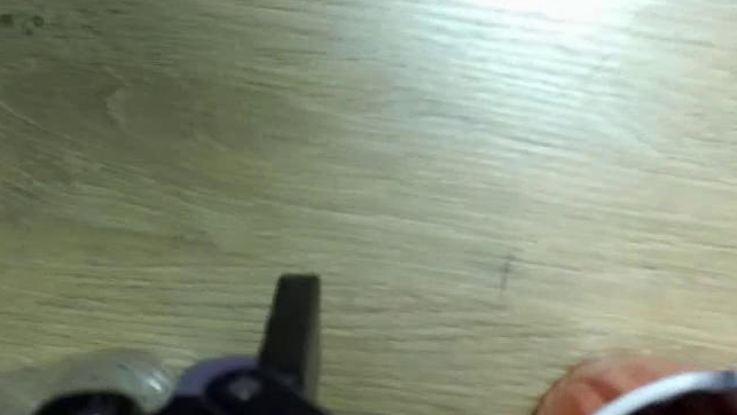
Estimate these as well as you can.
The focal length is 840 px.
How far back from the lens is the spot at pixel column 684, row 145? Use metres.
Close to 0.290 metres.
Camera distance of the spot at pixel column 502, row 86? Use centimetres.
It's 29.2 centimetres away.
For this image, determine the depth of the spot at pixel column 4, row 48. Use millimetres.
Approximately 301 millimetres.
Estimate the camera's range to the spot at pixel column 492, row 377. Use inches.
Roughly 11.6 inches from the viewpoint.
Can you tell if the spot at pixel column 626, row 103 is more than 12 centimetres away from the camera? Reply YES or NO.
YES.
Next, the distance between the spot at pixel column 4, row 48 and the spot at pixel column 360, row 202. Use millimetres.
Best guess: 138 millimetres.
